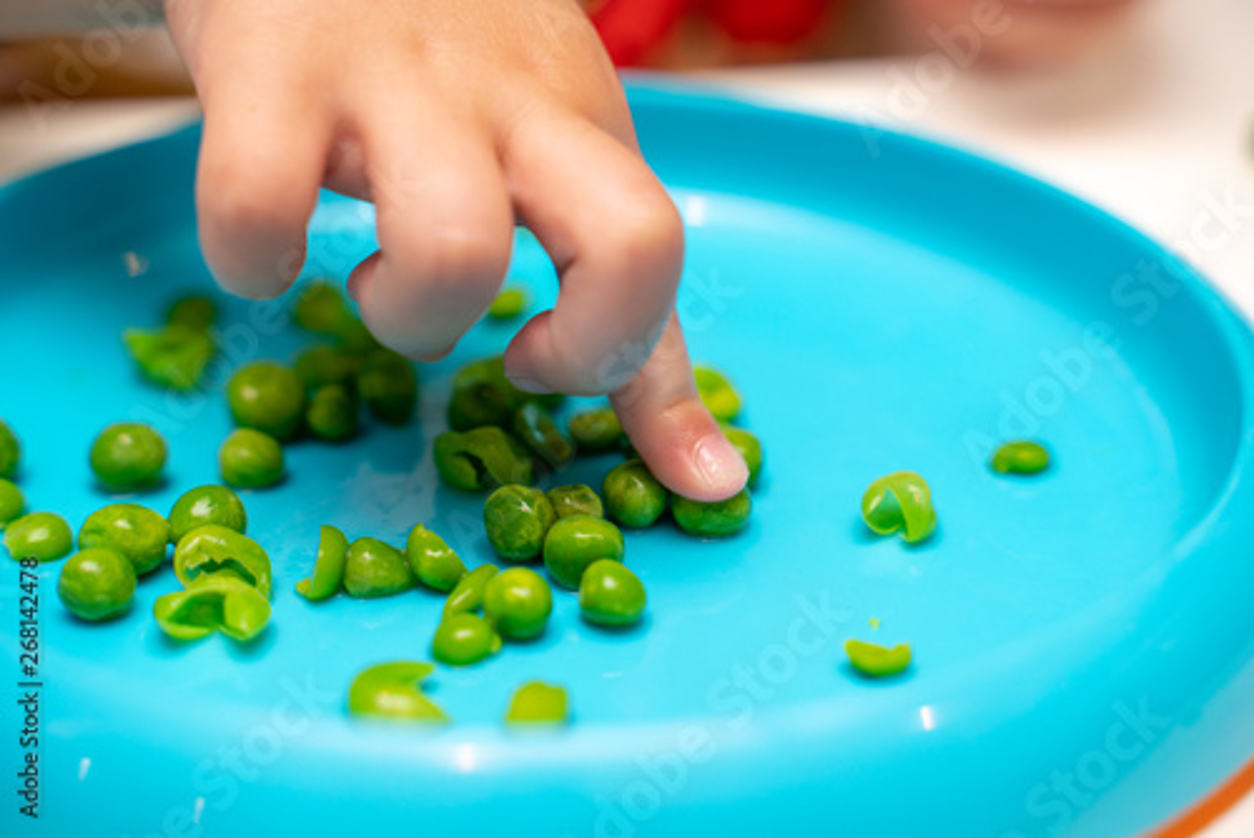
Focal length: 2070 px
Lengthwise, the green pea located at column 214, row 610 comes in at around 0.011 m.
